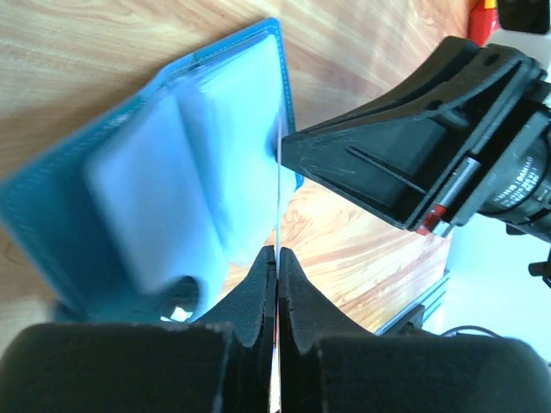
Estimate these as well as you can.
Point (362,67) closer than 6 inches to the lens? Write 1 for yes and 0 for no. 0
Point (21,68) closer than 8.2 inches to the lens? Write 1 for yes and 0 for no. 1
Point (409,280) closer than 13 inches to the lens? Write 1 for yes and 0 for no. 0
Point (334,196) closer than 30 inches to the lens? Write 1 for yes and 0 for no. 1
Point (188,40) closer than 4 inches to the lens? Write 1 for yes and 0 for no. 0
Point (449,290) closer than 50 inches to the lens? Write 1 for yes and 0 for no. 1
